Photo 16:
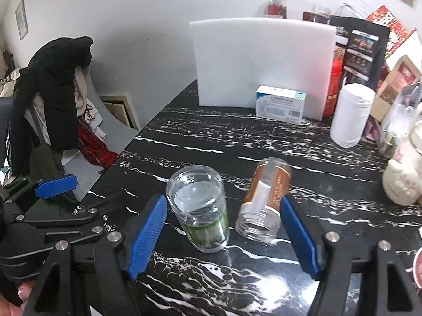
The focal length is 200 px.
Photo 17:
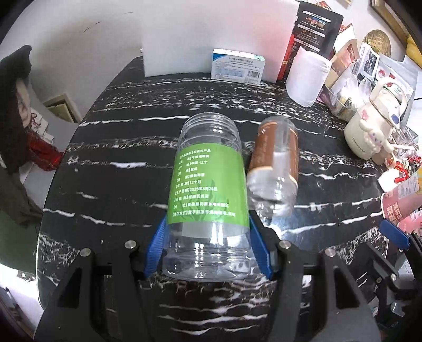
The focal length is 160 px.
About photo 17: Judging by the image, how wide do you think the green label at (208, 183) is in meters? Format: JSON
{"value_m": 0.052}
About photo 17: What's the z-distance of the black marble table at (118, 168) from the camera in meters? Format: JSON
{"value_m": 0.211}
